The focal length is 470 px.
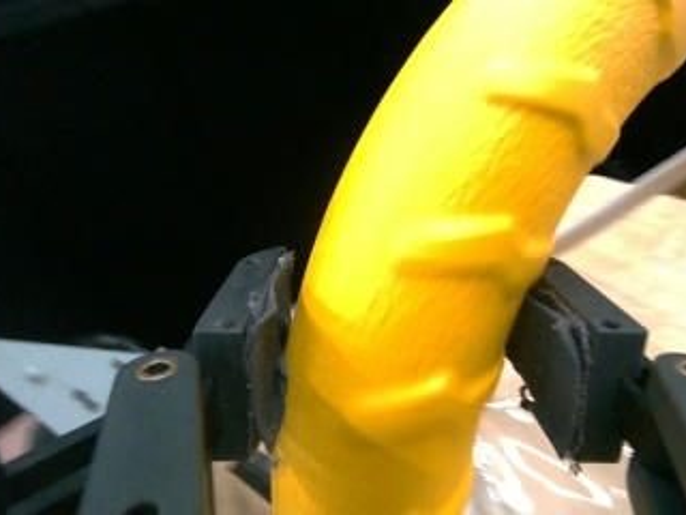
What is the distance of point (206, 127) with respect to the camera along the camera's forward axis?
1.158 m

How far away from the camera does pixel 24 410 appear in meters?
0.204

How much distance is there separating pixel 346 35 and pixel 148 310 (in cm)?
90.3

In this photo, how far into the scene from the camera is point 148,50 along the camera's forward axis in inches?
40.96

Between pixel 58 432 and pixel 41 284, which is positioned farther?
pixel 41 284

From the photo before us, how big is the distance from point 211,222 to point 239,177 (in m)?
0.142

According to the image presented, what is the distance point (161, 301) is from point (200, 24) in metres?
0.708

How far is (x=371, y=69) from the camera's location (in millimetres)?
1288

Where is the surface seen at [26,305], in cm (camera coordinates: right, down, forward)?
(-76.1, 11.6, 113.9)

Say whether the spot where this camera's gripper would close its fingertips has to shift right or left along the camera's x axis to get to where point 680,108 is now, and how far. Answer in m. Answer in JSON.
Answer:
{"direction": "right", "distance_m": 0.900}

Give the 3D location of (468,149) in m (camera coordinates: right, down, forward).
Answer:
(0.024, -0.021, 0.090)

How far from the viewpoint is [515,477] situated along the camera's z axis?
0.944 ft

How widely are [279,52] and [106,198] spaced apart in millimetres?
551

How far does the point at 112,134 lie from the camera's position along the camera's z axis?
1078mm

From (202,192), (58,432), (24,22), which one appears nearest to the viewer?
(58,432)

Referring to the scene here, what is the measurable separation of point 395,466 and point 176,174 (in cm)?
119.2

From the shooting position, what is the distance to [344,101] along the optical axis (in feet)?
4.216

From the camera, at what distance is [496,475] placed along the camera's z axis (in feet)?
0.958

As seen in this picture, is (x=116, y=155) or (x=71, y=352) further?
(x=116, y=155)

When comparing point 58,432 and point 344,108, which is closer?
point 58,432

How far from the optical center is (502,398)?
0.338 m

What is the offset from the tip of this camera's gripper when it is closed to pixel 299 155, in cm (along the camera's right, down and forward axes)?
(-13.3, -28.8, 118.1)

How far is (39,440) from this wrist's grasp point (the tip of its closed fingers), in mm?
197

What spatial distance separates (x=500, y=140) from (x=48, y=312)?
1.326 m

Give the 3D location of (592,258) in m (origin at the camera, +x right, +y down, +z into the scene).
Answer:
(0.241, 0.001, 0.441)

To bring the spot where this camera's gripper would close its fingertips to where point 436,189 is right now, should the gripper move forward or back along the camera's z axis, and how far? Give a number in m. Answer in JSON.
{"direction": "back", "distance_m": 0.033}

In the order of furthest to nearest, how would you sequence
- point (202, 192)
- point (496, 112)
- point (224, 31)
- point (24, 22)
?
point (202, 192) → point (224, 31) → point (24, 22) → point (496, 112)
